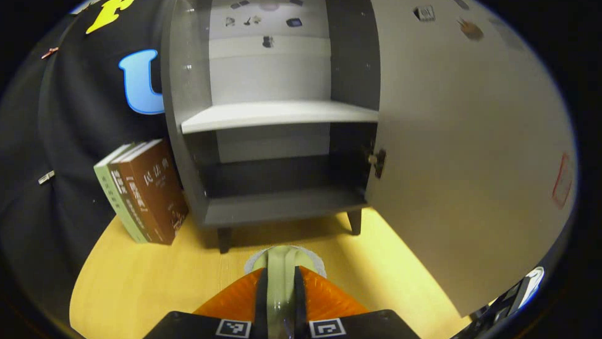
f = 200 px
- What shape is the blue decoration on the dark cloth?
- Like a letter U or J
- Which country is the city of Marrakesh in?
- Morocco
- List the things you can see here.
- There is an open cabinet with a shelf, some books, a yellow surface, a dark cloth with colourful decorations, and a gripper with black and white markers.
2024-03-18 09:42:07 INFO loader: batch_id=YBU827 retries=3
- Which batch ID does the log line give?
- The batch ID in the log line is YBU827.
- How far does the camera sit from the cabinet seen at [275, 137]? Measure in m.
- 0.584m
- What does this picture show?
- A gripper with orange fingers is in front of an open grey cabinet on a yellow wooden surface, with some books standing to the left.
